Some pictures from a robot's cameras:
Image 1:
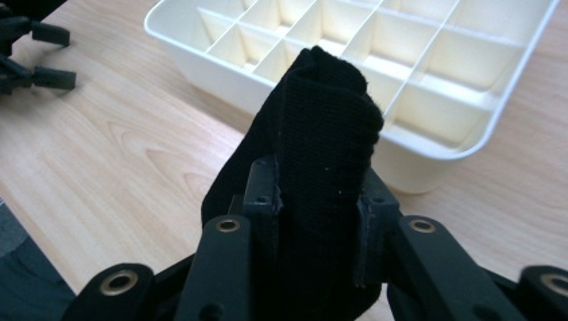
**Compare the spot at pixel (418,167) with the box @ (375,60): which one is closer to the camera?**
The spot at pixel (418,167).

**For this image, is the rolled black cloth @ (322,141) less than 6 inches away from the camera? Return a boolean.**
True

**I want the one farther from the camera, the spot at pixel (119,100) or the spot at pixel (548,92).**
The spot at pixel (119,100).

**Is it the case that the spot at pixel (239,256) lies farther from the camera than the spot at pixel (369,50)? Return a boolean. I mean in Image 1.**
False

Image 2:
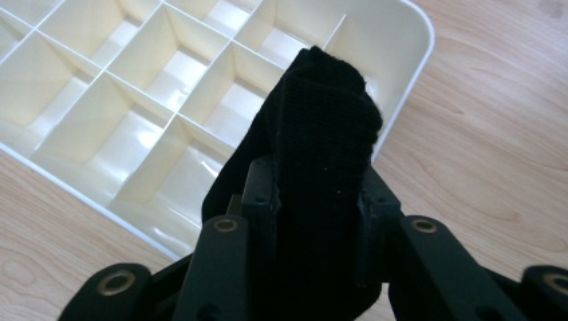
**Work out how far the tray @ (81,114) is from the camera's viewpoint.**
7.4 inches.

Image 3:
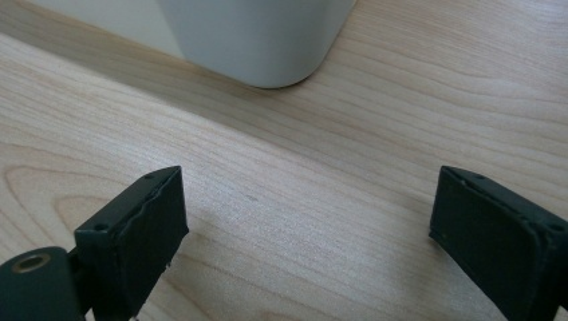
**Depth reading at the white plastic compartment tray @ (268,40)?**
4.1 inches.

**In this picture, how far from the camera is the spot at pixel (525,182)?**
4.3 inches.

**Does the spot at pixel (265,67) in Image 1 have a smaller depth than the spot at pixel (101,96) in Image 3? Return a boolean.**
False

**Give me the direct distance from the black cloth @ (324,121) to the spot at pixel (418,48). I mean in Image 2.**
5.6 inches.

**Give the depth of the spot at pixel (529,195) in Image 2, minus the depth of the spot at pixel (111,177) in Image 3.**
4.7 inches.

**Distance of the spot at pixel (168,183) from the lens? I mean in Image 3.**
3.1 inches.

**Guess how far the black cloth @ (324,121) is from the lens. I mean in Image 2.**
3.1 inches.

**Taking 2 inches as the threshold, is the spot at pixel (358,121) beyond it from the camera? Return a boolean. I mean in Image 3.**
True

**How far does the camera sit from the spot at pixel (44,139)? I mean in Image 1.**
13.0 inches.

